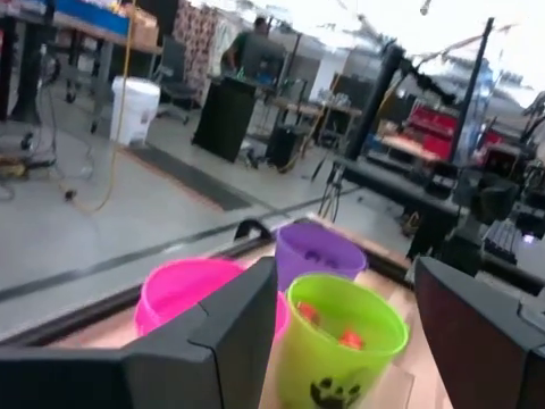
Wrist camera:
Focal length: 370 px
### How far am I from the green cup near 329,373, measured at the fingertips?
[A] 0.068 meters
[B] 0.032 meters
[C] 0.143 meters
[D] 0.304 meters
D

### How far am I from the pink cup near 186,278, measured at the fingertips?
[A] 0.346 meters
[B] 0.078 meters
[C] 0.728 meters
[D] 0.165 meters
A

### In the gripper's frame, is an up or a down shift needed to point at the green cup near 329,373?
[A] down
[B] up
A

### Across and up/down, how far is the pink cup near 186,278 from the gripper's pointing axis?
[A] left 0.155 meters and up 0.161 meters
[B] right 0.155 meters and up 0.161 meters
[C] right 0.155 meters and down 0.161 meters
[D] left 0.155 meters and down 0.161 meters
D

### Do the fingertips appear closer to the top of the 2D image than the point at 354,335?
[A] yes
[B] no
A

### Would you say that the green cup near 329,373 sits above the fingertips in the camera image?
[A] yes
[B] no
B

